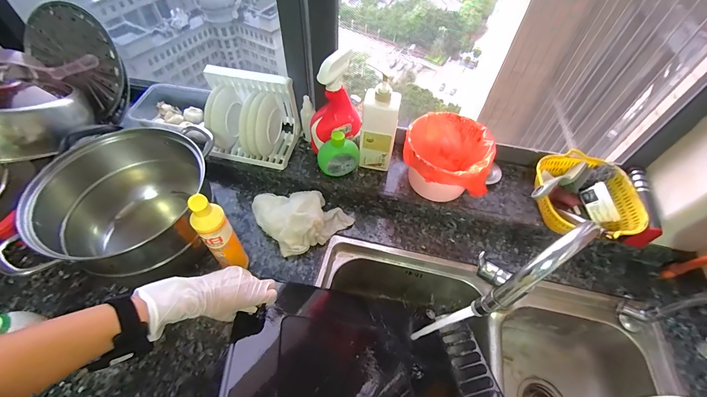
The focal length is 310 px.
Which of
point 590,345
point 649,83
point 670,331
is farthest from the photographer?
point 649,83

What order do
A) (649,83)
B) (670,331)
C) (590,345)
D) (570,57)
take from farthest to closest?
(570,57) → (649,83) → (590,345) → (670,331)

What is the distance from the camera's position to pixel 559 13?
3.798ft

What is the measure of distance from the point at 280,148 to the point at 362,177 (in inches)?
8.56

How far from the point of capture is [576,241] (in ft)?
1.218

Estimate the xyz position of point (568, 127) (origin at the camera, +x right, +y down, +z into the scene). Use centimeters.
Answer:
(77.2, -25.5, 112.0)

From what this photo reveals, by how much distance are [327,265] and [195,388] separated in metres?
0.318

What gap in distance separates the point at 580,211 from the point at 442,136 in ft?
1.081

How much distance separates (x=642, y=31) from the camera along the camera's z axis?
0.863 m

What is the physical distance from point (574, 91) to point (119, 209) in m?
1.457

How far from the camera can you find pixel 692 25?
0.716m

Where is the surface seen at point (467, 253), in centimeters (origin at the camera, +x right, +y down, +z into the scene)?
(25.9, 12.4, 70.6)

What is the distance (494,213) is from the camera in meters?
0.709

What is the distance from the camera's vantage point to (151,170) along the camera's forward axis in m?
0.725

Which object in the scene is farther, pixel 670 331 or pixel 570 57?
pixel 570 57

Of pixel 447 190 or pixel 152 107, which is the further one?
pixel 152 107

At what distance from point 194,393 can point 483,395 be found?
512 millimetres

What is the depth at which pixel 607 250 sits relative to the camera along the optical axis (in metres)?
0.703

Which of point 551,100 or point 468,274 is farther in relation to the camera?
point 551,100

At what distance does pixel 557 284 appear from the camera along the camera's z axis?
65.8cm

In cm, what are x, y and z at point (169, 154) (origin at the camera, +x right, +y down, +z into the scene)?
(-41.3, -9.9, 69.8)

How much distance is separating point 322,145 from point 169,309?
0.445 m

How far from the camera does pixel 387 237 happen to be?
72.5 centimetres
